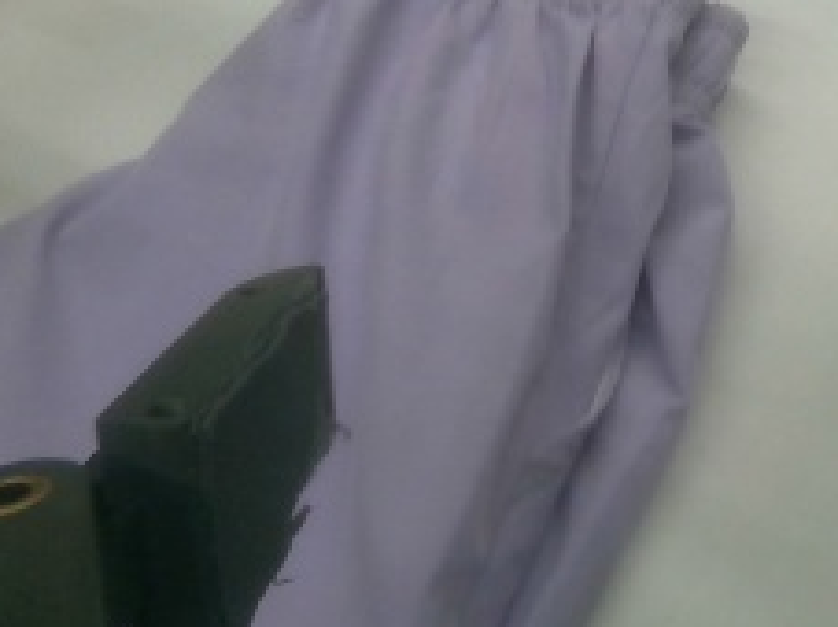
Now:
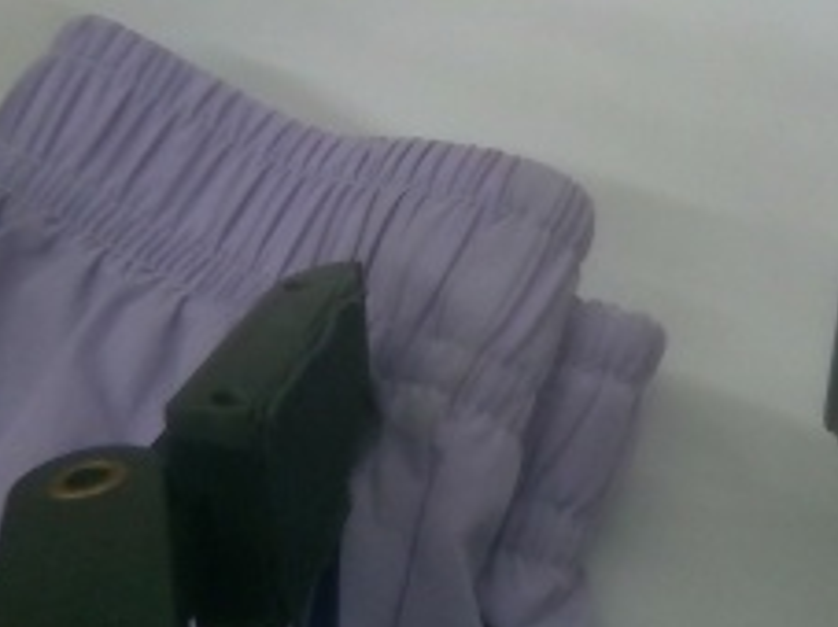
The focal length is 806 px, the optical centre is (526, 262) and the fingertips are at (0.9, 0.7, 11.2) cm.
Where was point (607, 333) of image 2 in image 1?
[721, 15]
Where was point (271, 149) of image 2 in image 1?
out of view
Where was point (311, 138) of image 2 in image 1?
out of view
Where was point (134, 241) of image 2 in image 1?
out of view
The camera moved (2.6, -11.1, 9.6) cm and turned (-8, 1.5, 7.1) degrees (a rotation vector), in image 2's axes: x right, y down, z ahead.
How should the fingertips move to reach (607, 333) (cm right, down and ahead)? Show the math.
Same point in image 1: (721, 15)
Lens distortion: small
Without the rotation = (721, 15) rotated by (8, -1.5, -7.1) degrees = (669, -135)
Disparity in y = -135 − 333 = -468 px
Pixels from centre = -135 − 262 = -397 px
Depth = (focal length × move down − pixels from centre × move ahead) ÷ disparity = (806 × (-11.1) − (-397) × 9.6) ÷ (-468) = (-8946.6 − (-3811.2)) ÷ (-468) = -5135.4 ÷ (-468) = 11.0 cm
Right of the camera = (x − centre x) × depth ÷ focal length = (607 − 526) × 11.0 ÷ 806 = 1.1 cm
Down from the camera = (y − centre y) × depth ÷ focal length = (333 − 262) × 11.0 ÷ 806 = 1.0 cm
Offset = (right, down, depth) − fingertips = (1.1, 1.0, 11.0) − (0.9, 0.7, 11.2) = (0.2, 0.3, -0.2) cm
If I closed now, would that point be between the fingertips? yes
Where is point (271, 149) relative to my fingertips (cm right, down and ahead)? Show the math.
Same point in image 1: out of view, so can't triangulate
Depth by eye ≈ 14.1 cm
Right of the camera = (x − centre x) × depth ÷ focal length = (271 − 526) × 14.1 ÷ 806 = -4.5 cm
Down from the camera = (y − centre y) × depth ÷ focal length = (149 − 262) × 14.1 ÷ 806 = -2.0 cm
Offset = (right, down, depth) − fingertips = (-4.5, -2.0, 14.1) − (0.9, 0.7, 11.2) = (-5.4, -2.7, 2.9) cm
If I closed now, would that point be between the fingertips? no
